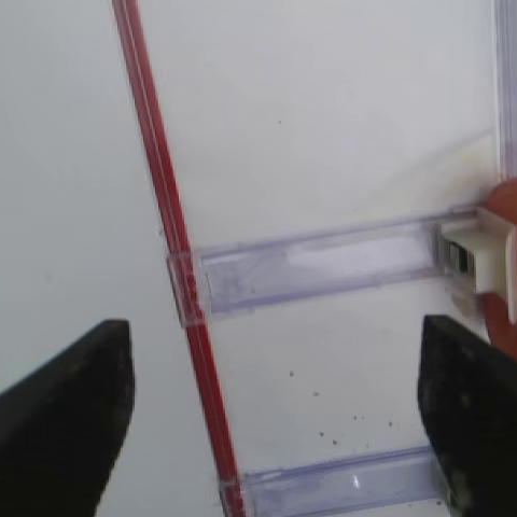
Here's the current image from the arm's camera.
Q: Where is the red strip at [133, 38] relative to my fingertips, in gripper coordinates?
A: Left by 6.2 centimetres; up by 6.5 centimetres; forward by 14.8 centimetres.
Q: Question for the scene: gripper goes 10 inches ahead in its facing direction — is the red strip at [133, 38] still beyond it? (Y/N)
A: N.
